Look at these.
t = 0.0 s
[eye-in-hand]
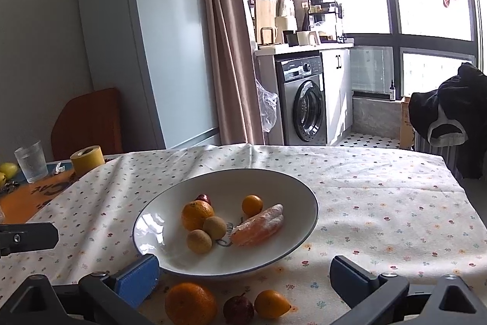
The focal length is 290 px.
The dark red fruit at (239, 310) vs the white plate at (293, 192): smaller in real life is the dark red fruit.
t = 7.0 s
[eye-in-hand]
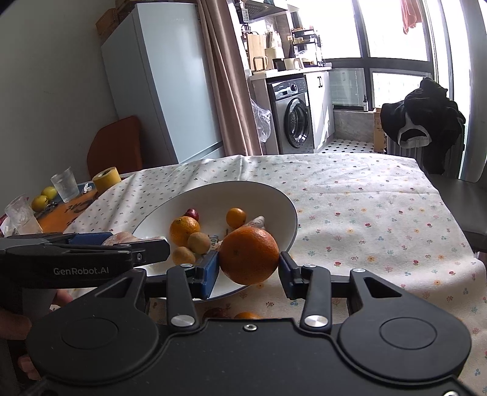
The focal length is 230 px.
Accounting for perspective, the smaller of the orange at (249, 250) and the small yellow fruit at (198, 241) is the small yellow fruit.
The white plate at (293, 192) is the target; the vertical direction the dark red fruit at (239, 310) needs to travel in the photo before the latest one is up.
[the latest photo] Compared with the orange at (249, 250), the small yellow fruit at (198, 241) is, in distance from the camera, farther.
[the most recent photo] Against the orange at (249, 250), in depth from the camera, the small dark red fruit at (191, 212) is farther.
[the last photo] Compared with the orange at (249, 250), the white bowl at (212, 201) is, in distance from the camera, farther.
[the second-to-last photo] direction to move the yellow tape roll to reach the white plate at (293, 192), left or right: right
